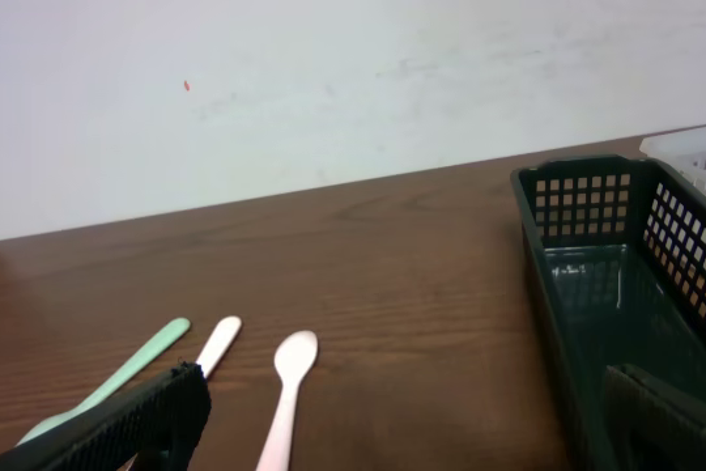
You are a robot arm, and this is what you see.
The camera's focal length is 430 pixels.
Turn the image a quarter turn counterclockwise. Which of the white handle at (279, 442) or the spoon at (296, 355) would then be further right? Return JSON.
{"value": "the white handle"}

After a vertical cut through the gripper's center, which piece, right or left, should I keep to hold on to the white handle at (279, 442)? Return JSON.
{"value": "left"}

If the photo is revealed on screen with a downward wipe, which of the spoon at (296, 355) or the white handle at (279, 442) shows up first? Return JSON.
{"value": "the spoon"}

